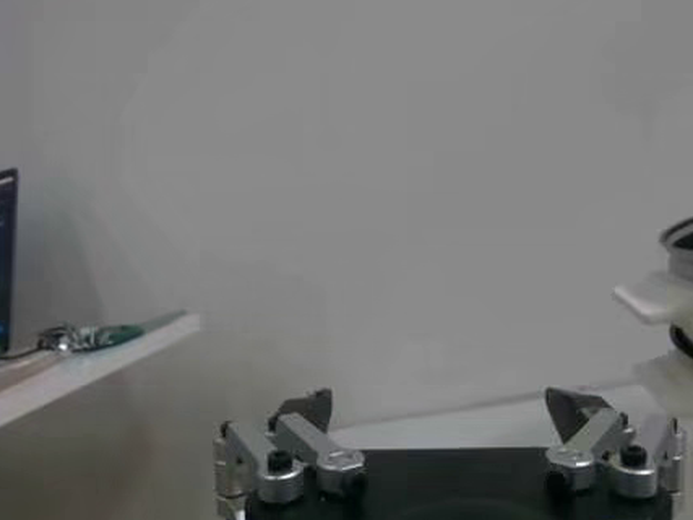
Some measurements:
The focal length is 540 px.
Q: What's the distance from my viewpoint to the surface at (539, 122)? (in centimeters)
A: 63.0 centimeters
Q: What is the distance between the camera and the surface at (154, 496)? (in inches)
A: 35.7 inches
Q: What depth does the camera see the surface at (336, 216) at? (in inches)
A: 28.8 inches
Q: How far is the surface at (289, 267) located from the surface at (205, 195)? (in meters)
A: 0.160 meters
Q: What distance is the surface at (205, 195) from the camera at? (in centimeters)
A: 79.1 centimeters
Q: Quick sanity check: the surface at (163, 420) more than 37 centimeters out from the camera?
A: Yes
